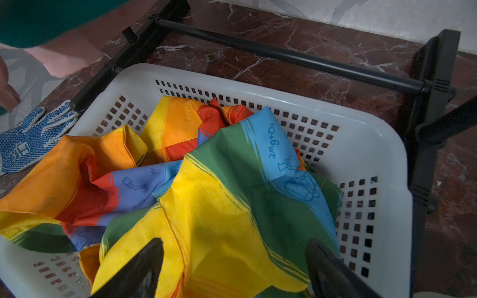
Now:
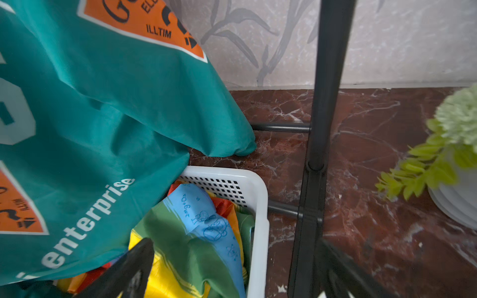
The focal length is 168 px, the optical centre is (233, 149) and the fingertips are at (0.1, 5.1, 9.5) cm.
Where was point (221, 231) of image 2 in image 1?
[311, 190]
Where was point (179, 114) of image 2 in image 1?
out of view
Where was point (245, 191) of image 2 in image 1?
[339, 144]
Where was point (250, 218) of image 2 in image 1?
[329, 181]
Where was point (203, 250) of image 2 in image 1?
[297, 212]
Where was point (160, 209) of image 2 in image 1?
[235, 135]
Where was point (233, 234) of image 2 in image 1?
[323, 198]
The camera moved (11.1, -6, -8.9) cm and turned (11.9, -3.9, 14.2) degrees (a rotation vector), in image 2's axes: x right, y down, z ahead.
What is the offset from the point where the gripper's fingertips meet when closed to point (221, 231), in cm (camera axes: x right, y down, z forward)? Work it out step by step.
Match in image 1: (311, 190)
Lens distortion: small
Without the rotation = (311, 190) rotated by (-11.9, 3.9, -14.2) degrees = (344, 207)
Disparity in x = 344 - 221 = 123 px
Pixels from centre = 344 - 233 = 111 px
Depth = (focal length × move right - pixels from centre × move ahead) / disparity = (168 × 11.1 - 111 × (-8.9)) / 123 = (1864.8 - (-987.9)) / 123 = 2852.7 / 123 = 23.2 cm
Right of the camera ≈ -1.6 cm
Down from the camera ≈ 10.6 cm
From the fingertips = (right, down, depth) - fingertips = (-1.6, 10.6, 23.2) - (0.1, 5.1, 9.5) = (-1.7, 5.5, 13.7) cm
Between the fingers? no
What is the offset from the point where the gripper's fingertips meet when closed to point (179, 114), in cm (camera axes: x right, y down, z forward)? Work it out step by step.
Match in image 1: out of view, so can't triangulate
Depth by eye ≈ 22.3 cm
Right of the camera ≈ -7.1 cm
Down from the camera ≈ -4.3 cm
From the fingertips = (right, down, depth) - fingertips = (-7.1, -4.3, 22.3) - (0.1, 5.1, 9.5) = (-7.2, -9.4, 12.8) cm
Between the fingers? no
